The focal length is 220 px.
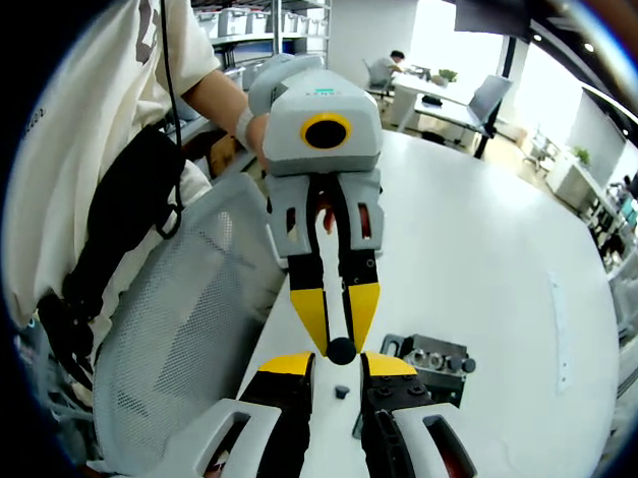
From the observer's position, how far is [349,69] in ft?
10.312

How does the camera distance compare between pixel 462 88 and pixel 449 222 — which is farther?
pixel 462 88

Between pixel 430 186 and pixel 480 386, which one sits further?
pixel 430 186

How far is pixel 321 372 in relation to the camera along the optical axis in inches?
9.38

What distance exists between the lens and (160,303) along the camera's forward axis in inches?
7.65

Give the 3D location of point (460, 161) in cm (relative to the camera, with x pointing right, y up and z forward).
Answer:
(46.6, 26.9, 57.6)

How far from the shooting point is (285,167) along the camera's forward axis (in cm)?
13.7

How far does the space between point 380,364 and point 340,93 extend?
0.448 ft

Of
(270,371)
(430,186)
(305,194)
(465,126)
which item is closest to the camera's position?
(270,371)

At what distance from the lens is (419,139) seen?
65.2 centimetres

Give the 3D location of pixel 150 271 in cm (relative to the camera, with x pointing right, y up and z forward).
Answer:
(-19.1, -3.2, 18.7)

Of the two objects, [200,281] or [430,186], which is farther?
[430,186]

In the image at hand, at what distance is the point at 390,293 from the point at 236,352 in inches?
9.85

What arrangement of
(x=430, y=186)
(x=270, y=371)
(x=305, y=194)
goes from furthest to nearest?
(x=430, y=186), (x=305, y=194), (x=270, y=371)

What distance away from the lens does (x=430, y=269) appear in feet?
1.080

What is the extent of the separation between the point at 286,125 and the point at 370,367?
128 mm

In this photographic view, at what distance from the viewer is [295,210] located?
14.8cm

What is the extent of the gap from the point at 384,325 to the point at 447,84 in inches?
143.57

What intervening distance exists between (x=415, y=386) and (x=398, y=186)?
0.468 m

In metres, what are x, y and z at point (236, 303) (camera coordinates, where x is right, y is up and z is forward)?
(-0.125, -0.095, 0.297)

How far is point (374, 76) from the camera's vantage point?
2.790m

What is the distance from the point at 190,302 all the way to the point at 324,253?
0.219 meters

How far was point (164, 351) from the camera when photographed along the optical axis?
0.610ft
